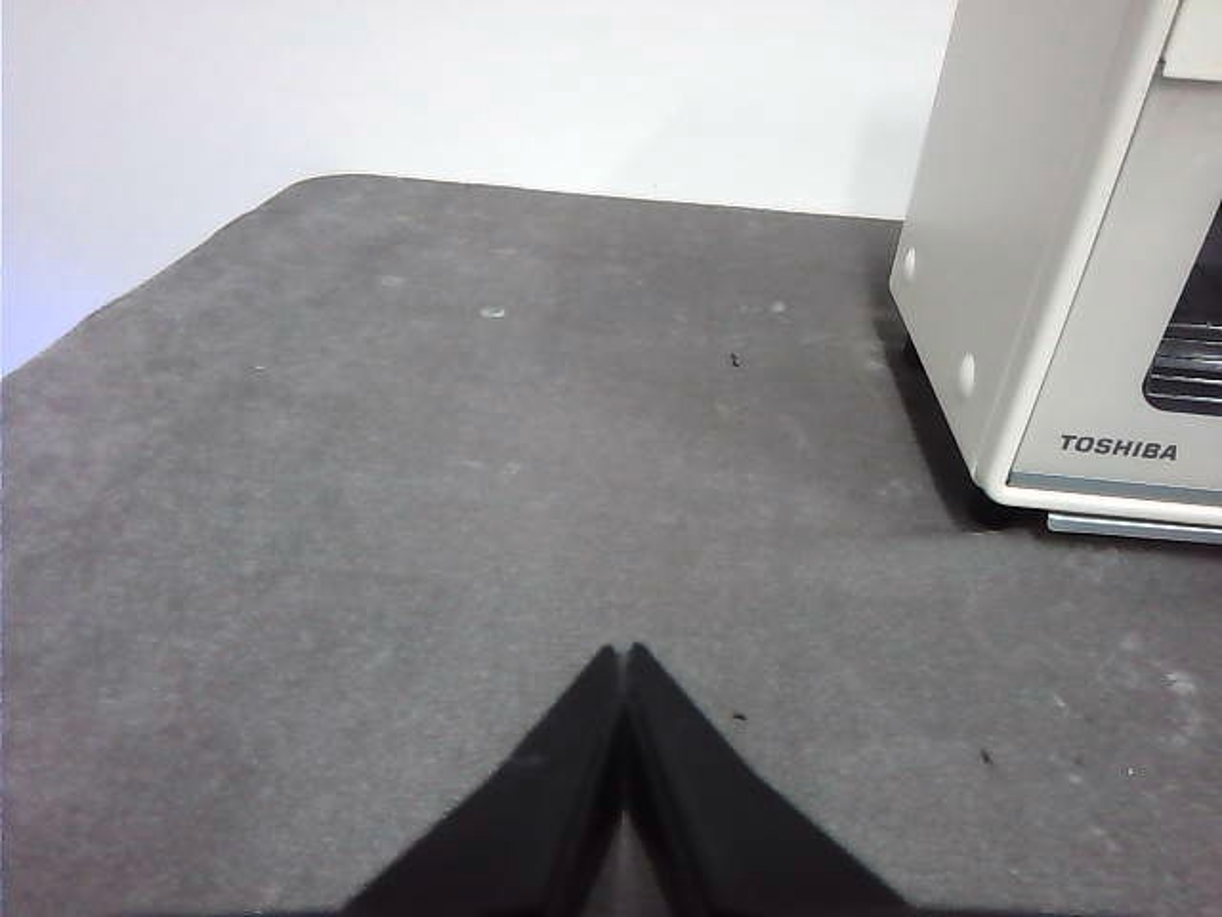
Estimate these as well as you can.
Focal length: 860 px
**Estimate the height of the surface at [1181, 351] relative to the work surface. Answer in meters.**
0.094 m

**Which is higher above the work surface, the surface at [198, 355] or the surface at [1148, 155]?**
the surface at [1148, 155]

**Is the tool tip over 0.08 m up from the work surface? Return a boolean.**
true

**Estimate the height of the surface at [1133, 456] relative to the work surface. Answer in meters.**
0.051 m

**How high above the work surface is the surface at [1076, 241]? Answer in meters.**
0.127 m

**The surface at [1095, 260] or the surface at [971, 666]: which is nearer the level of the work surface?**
the surface at [971, 666]

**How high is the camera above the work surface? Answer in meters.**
0.211 m

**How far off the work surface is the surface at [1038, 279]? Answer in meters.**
0.110 m

